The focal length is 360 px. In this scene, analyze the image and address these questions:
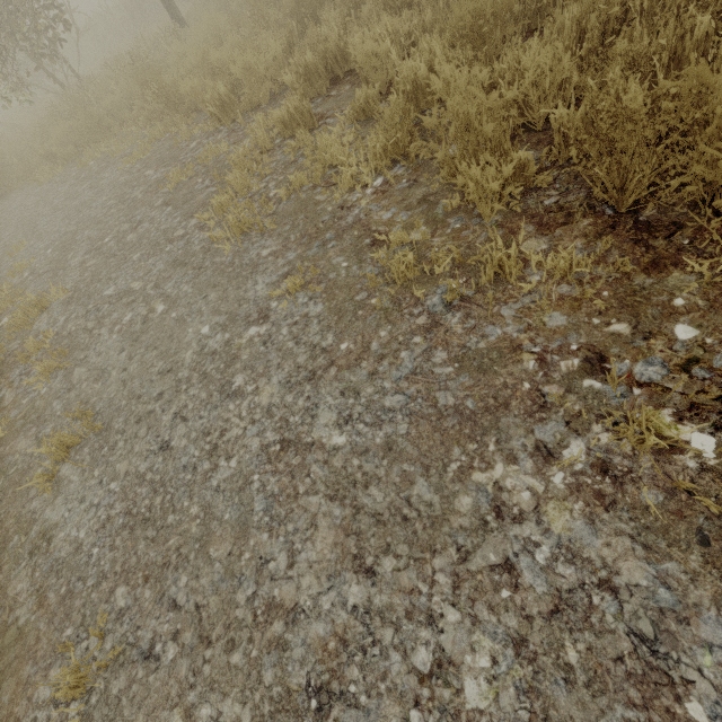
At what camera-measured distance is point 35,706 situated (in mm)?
1593

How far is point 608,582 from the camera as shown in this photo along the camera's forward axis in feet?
3.73

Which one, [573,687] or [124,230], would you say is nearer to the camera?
[573,687]

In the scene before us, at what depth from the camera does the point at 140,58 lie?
30.2 feet

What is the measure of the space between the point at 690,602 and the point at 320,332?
1.90 m

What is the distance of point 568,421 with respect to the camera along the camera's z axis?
1.44 m

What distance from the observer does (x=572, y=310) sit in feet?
5.55

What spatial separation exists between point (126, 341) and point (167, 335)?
473 millimetres

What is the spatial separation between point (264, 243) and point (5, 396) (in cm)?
276

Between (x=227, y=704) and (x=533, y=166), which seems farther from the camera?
(x=533, y=166)

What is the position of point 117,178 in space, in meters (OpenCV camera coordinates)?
(-4.05, -3.04, 6.02)

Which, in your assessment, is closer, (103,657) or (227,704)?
(227,704)

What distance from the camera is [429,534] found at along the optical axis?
1.40 m

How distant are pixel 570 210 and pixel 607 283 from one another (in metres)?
0.59

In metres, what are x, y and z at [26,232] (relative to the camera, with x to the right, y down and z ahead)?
(-5.81, -2.22, 6.27)

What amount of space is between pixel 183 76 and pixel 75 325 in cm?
666

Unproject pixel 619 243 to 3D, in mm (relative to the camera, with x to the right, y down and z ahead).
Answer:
(1291, -588, 1800)

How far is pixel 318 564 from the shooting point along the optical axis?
149cm

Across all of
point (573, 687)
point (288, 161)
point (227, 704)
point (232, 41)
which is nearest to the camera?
point (573, 687)

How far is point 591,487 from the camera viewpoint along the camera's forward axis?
4.23 feet

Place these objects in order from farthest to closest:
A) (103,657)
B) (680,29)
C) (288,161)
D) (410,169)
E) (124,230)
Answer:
(124,230), (288,161), (410,169), (680,29), (103,657)

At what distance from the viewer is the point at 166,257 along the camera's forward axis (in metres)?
3.64

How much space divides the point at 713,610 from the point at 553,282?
4.46 feet
